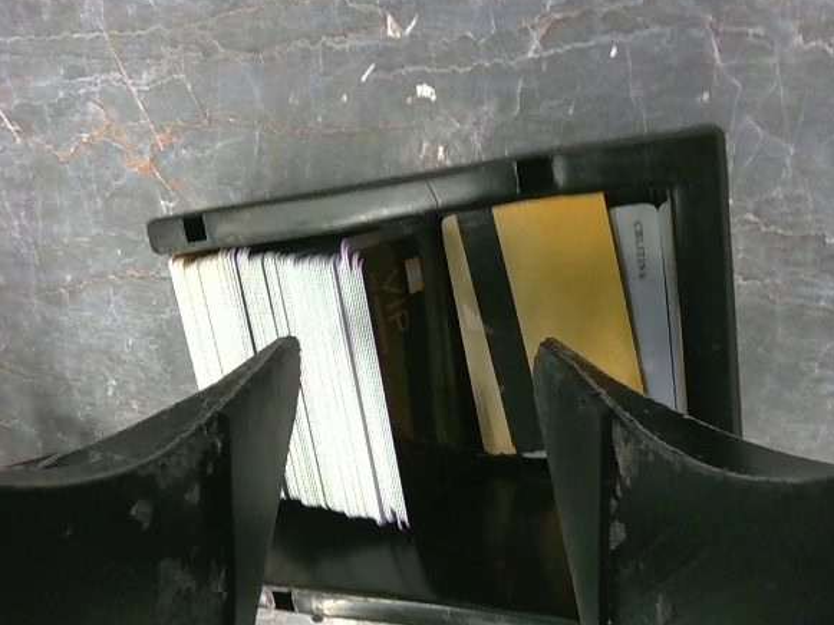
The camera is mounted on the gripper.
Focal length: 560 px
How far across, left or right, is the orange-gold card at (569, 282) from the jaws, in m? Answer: Right by 0.048 metres
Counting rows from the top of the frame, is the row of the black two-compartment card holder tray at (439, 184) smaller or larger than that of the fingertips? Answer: Smaller
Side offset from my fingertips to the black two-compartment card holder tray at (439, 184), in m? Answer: Right by 0.006 metres
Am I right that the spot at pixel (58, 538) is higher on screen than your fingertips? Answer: No
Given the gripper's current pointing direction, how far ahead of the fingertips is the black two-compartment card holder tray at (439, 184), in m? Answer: About 0.013 metres
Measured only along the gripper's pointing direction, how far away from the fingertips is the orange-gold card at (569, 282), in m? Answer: About 0.030 metres
